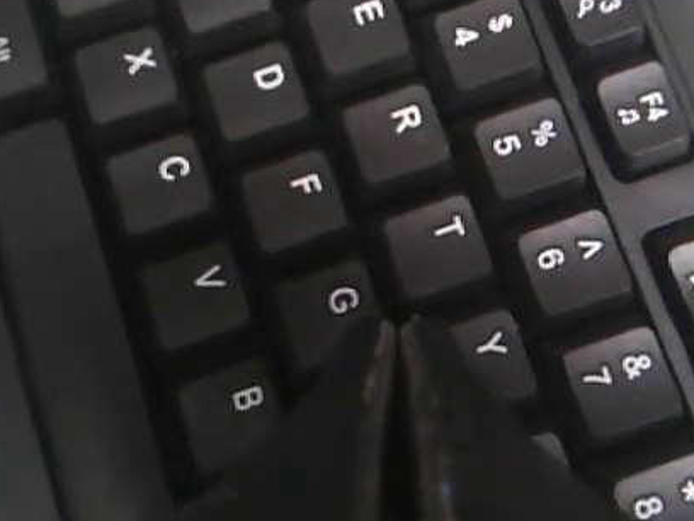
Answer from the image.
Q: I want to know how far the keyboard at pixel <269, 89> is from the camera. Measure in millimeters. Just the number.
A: 134
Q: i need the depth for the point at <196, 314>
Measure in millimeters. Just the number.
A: 132
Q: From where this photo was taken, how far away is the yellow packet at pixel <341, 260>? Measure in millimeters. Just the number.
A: Not in the image.
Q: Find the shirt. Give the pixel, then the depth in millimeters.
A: Not in view.
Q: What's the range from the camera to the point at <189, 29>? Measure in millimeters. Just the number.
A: 136
